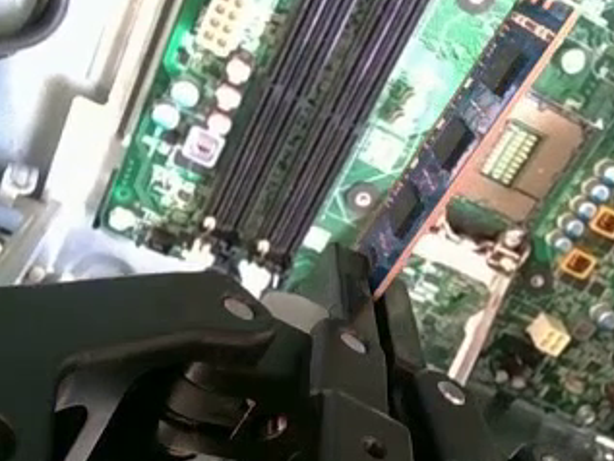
Prompt: From the spot at pixel <59, 341>, how far is the blue-edged ram at <467, 146>?
(A) 10 centimeters
(B) 2 centimeters
(C) 5 centimeters
Response: (A)

Prompt: From the spot at pixel <132, 442>, how far is the spot at pixel <543, 163>?
(A) 20 centimeters
(B) 40 centimeters
Response: (A)

Prompt: From the spot at pixel <217, 357>, how far is the spot at pixel <483, 460>? No need to be exact.
Response: 4 centimeters.

Prompt: From the spot at pixel <111, 219>, how far is the spot at pixel <246, 398>?
(A) 29 centimeters
(B) 47 centimeters
(C) 18 centimeters
(D) 76 centimeters
Response: (C)

Prompt: What's the depth to the spot at pixel <111, 219>?
(A) 27 centimeters
(B) 38 centimeters
Response: (A)

Prompt: What's the camera depth reading for the spot at pixel <132, 442>?
(A) 7 centimeters
(B) 10 centimeters
Response: (B)

